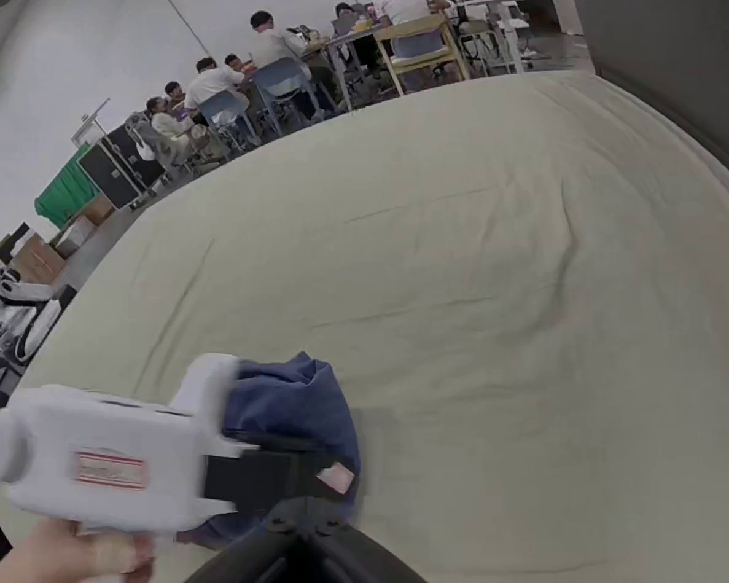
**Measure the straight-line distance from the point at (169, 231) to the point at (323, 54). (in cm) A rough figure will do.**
Between the point at (169, 231) and the point at (323, 54), the distance is 290 cm.

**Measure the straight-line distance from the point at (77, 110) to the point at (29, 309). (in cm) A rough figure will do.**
Between the point at (77, 110) and the point at (29, 309), the distance is 602 cm.

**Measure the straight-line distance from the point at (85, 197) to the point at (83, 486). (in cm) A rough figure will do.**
Between the point at (85, 197) and the point at (83, 486), the distance is 937 cm.

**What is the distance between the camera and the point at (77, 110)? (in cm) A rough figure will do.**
Relative to the camera, the point at (77, 110) sits at a depth of 528 cm.

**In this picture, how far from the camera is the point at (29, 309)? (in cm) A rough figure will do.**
Relative to the camera, the point at (29, 309) sits at a depth of 222 cm.

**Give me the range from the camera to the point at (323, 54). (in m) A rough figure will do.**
The camera is separated from the point at (323, 54) by 2.95 m.

